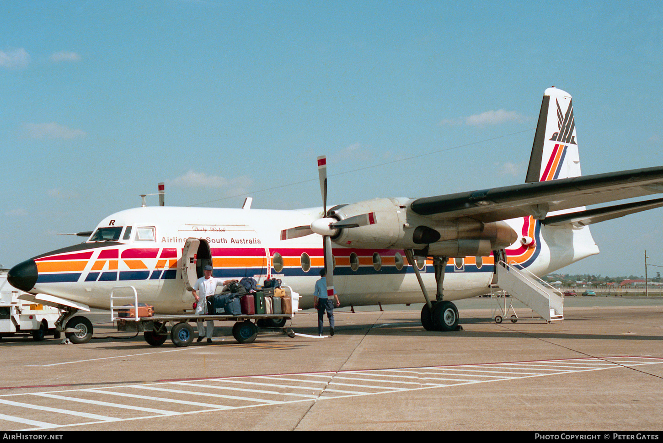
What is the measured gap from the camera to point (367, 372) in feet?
30.7

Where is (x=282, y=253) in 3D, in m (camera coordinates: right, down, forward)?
(-1.43, 0.92, 17.34)

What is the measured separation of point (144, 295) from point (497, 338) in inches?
361

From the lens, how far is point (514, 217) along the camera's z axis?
59.2 feet

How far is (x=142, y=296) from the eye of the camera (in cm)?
1543

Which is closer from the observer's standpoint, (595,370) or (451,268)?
(595,370)

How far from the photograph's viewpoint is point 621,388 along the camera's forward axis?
7488mm

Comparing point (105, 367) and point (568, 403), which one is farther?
point (105, 367)

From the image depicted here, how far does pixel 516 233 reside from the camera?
19609mm

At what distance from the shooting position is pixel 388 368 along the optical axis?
9.87 m

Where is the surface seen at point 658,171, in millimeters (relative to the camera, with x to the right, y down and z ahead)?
(7133, -1087, 12992)

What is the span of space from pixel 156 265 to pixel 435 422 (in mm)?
11296

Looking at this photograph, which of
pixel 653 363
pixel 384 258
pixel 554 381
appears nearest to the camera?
pixel 554 381

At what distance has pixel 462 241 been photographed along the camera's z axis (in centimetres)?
1783

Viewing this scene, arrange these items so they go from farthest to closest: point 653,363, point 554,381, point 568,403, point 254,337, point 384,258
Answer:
point 384,258, point 254,337, point 653,363, point 554,381, point 568,403

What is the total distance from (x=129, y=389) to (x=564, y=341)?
10.3 meters

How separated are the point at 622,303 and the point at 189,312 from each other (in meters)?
38.5

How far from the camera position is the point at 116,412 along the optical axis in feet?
21.1

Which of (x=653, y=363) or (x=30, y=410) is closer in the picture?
(x=30, y=410)

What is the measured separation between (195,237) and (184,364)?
19.0 ft

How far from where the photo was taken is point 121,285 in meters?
15.1

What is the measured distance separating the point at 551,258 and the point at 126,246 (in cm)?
1546

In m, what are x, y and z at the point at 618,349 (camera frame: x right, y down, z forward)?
(5.97, 2.65, 12.39)
